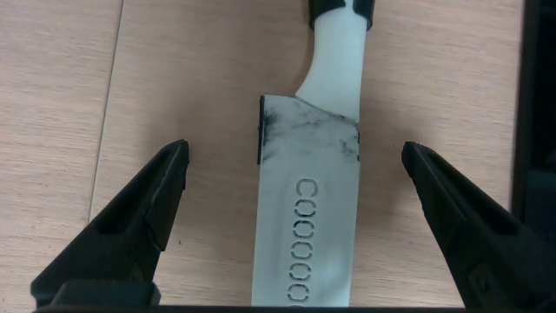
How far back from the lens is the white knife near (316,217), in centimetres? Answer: 12.1
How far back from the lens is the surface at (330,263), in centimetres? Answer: 12.2
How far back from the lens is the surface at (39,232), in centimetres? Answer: 13.5
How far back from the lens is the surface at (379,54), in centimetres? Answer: 14.7
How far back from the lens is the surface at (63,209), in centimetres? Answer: 13.6
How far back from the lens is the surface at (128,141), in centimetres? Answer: 14.0
